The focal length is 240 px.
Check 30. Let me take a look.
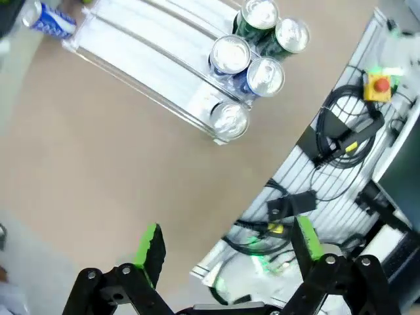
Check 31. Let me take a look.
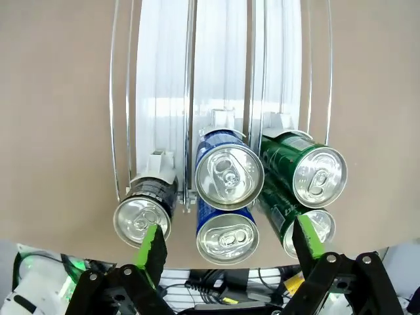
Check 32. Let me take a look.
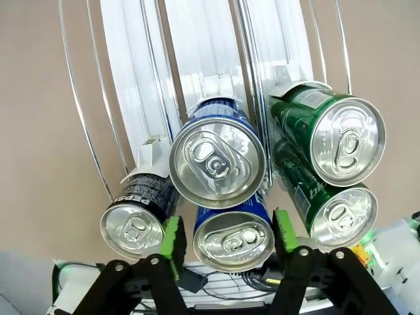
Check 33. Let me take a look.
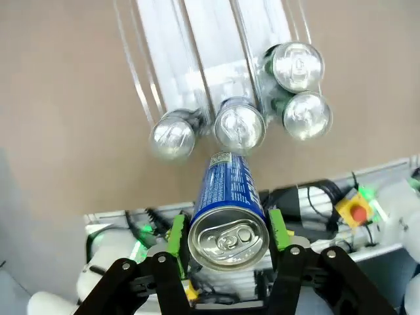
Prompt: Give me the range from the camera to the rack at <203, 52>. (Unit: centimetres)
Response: 33.0 cm.

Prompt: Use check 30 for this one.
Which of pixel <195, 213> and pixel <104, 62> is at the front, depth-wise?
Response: Pixel <104, 62>.

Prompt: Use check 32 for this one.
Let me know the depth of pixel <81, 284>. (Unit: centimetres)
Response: 48.7 cm.

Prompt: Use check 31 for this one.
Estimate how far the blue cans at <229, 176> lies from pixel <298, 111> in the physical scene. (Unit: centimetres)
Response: 18.0 cm.

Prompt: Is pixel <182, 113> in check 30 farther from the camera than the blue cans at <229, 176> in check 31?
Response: Yes.

